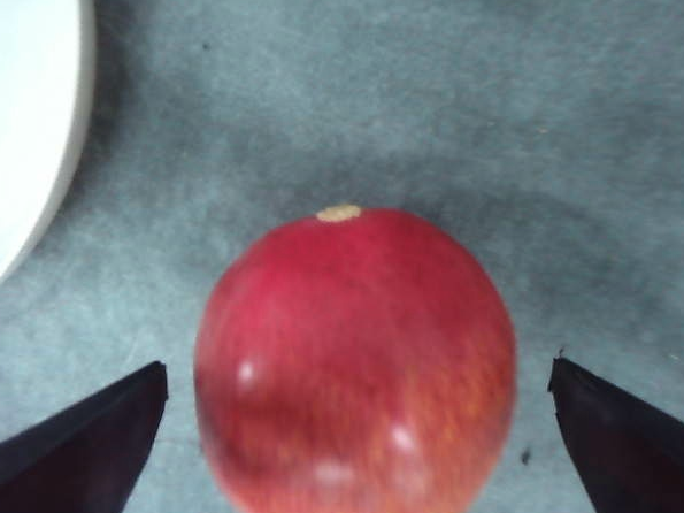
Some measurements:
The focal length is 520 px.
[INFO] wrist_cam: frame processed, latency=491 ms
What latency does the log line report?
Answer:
491 ms
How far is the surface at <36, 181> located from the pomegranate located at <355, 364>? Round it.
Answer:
14 centimeters
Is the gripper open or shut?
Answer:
Open
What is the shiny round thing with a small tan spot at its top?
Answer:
A piece of fruit
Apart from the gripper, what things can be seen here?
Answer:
A round red fruit and part of a white object with a curved edge, on a grey surface.
